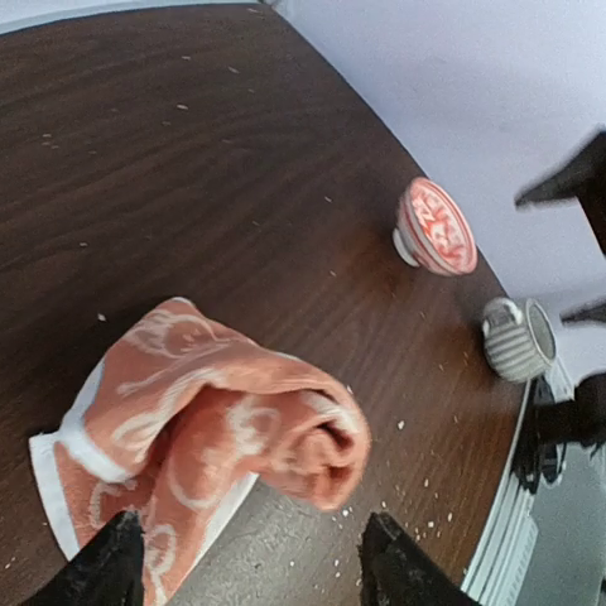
Quick one: fingertip distance to the towel located at (x=119, y=445), in metres? Round it.

~0.11 meters

